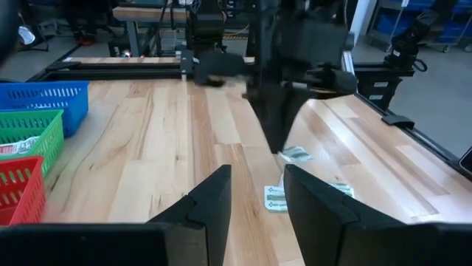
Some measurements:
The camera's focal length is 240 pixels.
- How far do I need to slide sideways to line up with the green bin at (x=23, y=125)?
[A] right by 31.9 cm
[B] left by 31.9 cm
- [B]
- Advance the TCP 9 cm along its approach direction: would it remain short of the green bin at (x=23, y=125)?
[A] Yes
[B] No
- [A]
